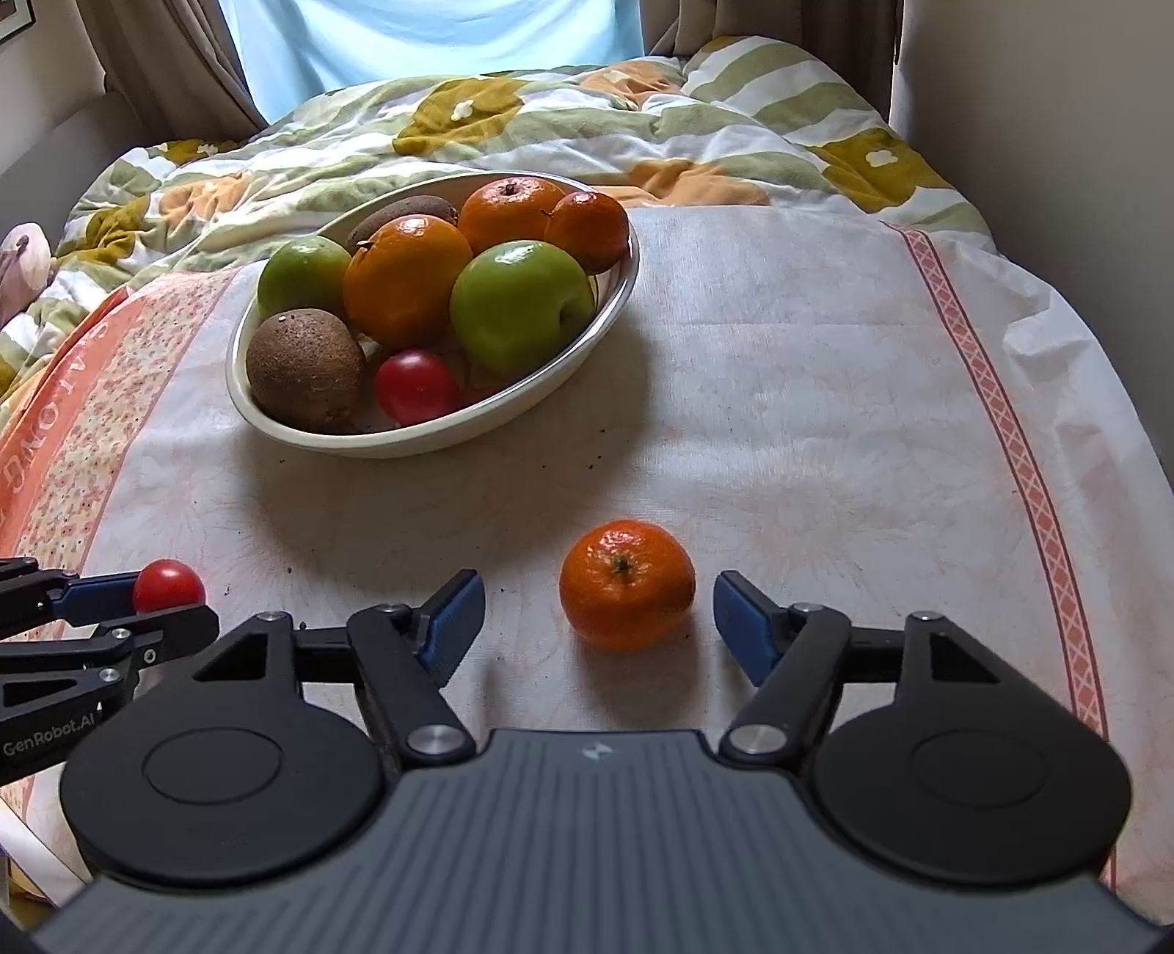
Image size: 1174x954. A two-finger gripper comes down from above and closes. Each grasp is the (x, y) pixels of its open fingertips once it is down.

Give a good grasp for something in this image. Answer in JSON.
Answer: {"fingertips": [[528, 605], [728, 587]]}

